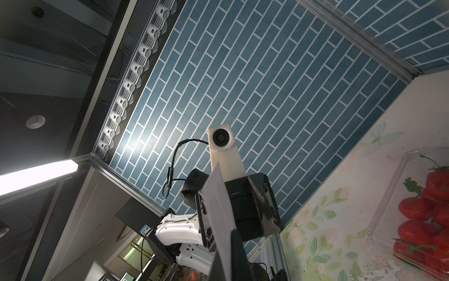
Sideways move to line up with the strawberry box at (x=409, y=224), please.
30.0 cm right or so.
From the fingertips, how far forward (along the gripper axis) is the strawberry box?
Roughly 11.8 cm ahead of the tips.
